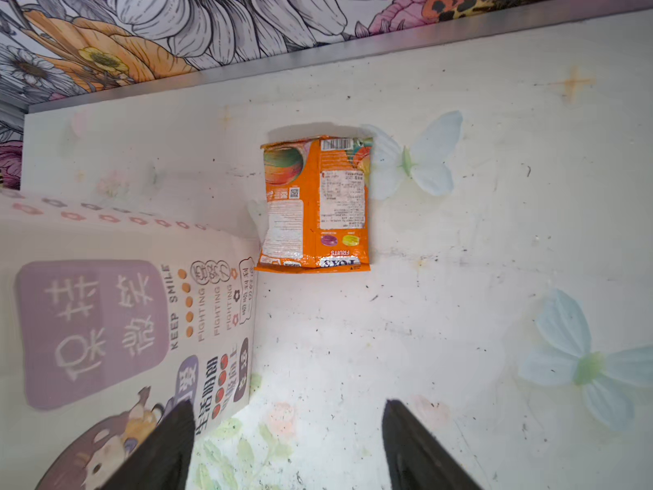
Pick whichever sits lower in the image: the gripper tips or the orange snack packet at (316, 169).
The gripper tips.
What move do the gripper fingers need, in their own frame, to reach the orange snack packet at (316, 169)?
Right: 3.5 centimetres; up: 3.4 centimetres; forward: 25.1 centimetres.
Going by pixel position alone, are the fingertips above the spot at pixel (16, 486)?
Yes.
